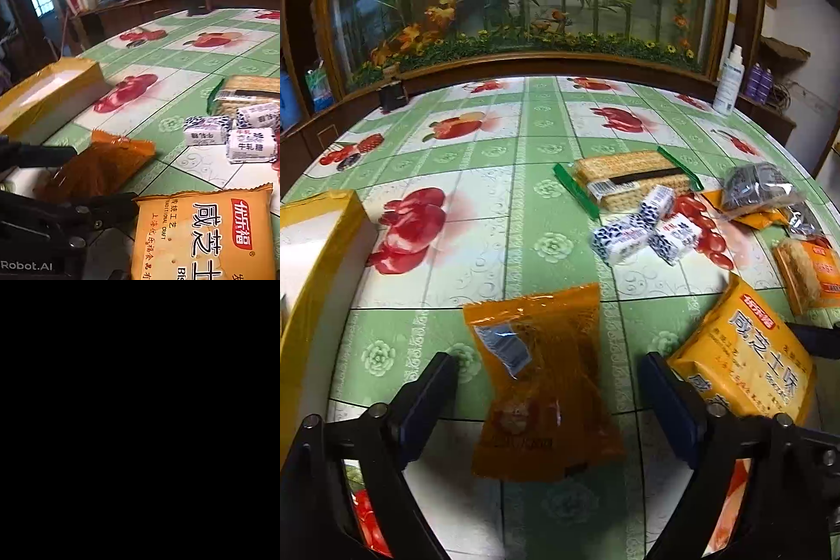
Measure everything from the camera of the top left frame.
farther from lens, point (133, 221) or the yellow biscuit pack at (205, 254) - Point (133, 221)
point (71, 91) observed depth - 286 mm
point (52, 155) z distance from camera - 204 mm
